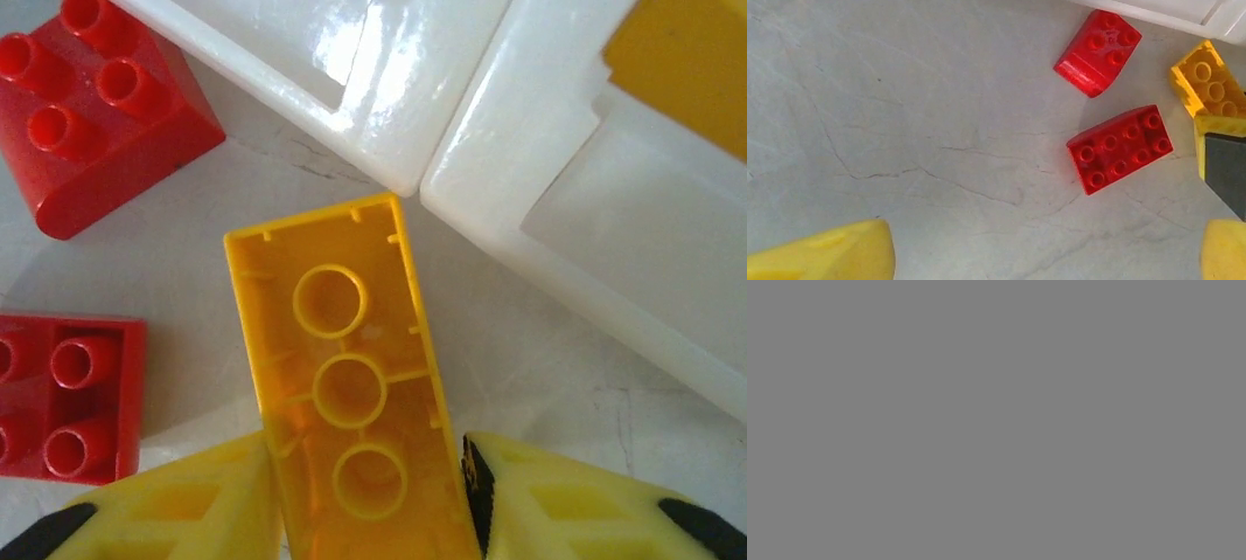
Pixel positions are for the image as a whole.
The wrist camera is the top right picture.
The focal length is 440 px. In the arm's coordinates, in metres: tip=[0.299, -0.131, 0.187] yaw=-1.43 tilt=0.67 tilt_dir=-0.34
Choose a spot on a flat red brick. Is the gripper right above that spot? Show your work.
Flat red brick: at (1120, 148)
Where the gripper would land: (944, 175)
Error right in the picture ≈ 0.101 m
Error up in the picture ≈ 0.014 m
Picture right, in the arm's axes = (cos(yaw), sin(yaw)) = (cos(-1.43), sin(-1.43)) = (0.140, -0.990)
Picture up, in the arm's axes = (-sin(yaw), cos(yaw)) = (0.990, 0.140)
Move = error right × picture right + error up × picture up = 0.101 × (0.140, -0.990) + 0.014 × (0.990, 0.140) = (0.028, -0.098) m
Target = tip + move = (0.299, -0.131) + (0.028, -0.098) = (0.327, -0.229) m
Length of the move = √(0.028² + (-0.098)²) = 0.102 m
Lined up (within 0.02 m)? 0.102 ≥ 0.02, so no
